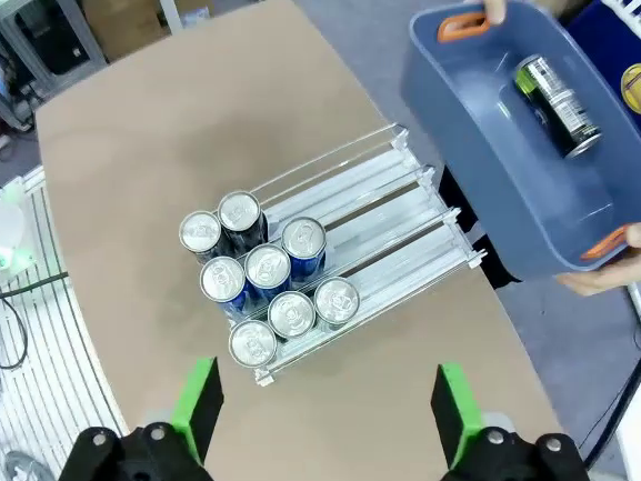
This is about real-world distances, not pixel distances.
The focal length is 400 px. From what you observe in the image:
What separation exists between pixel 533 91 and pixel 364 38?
66.71 inches

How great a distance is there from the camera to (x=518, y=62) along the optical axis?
0.421 meters

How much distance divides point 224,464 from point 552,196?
21.90 inches

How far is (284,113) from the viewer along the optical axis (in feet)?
2.176

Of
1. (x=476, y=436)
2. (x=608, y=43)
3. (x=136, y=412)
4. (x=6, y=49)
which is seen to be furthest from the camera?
(x=6, y=49)

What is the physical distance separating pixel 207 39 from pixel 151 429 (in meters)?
0.791

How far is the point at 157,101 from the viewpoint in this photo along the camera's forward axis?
667mm

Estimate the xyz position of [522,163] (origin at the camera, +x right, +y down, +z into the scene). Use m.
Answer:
(0.230, -0.089, 0.410)

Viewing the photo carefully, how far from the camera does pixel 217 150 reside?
2.098 feet

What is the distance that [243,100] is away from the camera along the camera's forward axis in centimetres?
67.0

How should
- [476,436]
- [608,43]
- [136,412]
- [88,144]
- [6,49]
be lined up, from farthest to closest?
[6,49] > [88,144] > [136,412] > [608,43] > [476,436]

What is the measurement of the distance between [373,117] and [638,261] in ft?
1.588

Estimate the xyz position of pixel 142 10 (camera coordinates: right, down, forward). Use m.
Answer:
(-0.812, -1.066, 1.498)

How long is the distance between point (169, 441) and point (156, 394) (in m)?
0.507

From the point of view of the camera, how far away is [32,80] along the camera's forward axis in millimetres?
1424

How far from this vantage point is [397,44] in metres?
1.838

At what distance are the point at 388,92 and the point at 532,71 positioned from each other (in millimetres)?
1484

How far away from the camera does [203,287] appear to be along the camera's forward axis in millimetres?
429

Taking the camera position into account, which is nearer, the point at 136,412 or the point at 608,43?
the point at 608,43

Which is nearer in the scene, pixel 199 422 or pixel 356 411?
pixel 199 422

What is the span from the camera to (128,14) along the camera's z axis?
1475 mm

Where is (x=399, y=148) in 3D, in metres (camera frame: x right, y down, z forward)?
(0.130, -0.153, 0.642)

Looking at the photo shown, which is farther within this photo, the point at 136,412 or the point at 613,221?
the point at 136,412
